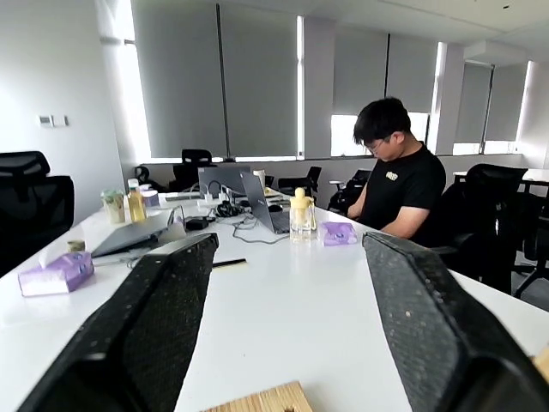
Query: How far off is the surface at (239, 203) from whoever took this picture?
Result: 1.385 metres
Query: Now determine: the surface at (119, 192) or the surface at (244, 353), which is farther from the camera?
Result: The surface at (119, 192)
Query: What distance separates the surface at (387, 230) from the camera?
Result: 1.119 metres
Query: Estimate the true distance between the surface at (166, 248) and the surface at (262, 348).
Result: 0.389 metres
Query: Depth of the surface at (262, 398) from the viewer?
Result: 0.303 metres
